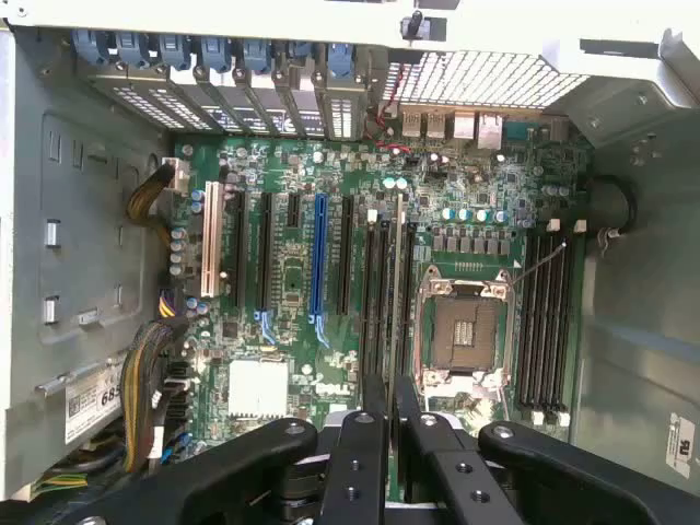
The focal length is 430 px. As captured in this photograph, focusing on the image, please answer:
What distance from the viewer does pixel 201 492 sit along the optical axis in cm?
8.0

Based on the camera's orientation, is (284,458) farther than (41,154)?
No

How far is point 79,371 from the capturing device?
0.777ft

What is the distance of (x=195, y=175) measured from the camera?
1.070ft

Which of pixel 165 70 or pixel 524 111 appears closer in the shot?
pixel 165 70

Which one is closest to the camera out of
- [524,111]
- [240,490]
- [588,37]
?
[240,490]

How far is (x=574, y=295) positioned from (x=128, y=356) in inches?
12.53

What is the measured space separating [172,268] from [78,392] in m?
0.110

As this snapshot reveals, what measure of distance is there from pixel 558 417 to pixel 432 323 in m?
0.120

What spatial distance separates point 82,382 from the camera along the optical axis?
24.3 centimetres

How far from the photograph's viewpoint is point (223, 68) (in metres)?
0.214

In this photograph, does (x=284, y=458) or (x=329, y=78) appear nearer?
(x=284, y=458)

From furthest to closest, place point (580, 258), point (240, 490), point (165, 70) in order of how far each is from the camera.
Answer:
point (580, 258) → point (165, 70) → point (240, 490)

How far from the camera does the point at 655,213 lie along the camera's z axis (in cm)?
26.5

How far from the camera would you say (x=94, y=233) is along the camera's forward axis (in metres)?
0.245

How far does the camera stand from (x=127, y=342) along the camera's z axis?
28.7 centimetres

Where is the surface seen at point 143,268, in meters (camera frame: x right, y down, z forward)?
(-0.145, 0.001, 0.303)

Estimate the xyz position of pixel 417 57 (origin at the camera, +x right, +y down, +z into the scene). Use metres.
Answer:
(0.031, -0.096, 0.195)

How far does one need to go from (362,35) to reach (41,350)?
20.9 centimetres

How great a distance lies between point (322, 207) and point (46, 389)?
0.666 feet

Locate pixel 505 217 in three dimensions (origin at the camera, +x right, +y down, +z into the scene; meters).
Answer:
(0.119, -0.038, 0.326)

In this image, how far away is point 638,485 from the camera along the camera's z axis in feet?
0.261

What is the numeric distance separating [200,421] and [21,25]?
0.272 metres
